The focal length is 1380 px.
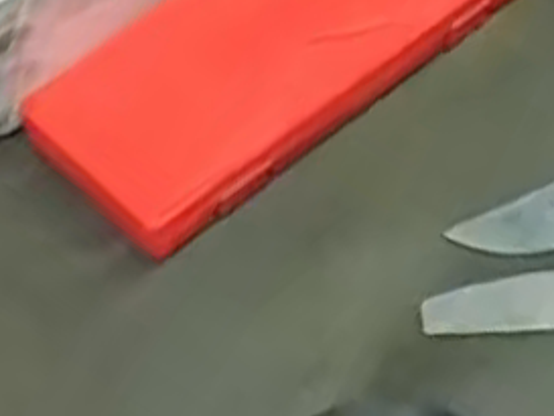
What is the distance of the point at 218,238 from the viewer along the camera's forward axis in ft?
2.00

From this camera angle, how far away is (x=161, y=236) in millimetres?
590

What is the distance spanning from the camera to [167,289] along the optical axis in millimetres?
602

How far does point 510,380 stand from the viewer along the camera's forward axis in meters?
0.58

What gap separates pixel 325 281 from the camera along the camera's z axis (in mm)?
607

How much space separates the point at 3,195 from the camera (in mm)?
619

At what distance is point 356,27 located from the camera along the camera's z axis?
2.184 ft

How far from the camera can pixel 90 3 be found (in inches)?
24.34

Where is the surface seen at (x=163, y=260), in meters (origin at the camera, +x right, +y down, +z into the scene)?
(-0.050, 0.023, 0.602)

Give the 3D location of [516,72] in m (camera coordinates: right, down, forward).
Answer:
(0.117, -0.067, 0.675)

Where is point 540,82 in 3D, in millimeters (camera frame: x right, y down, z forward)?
(129, -62, 674)

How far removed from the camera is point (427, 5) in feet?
2.20
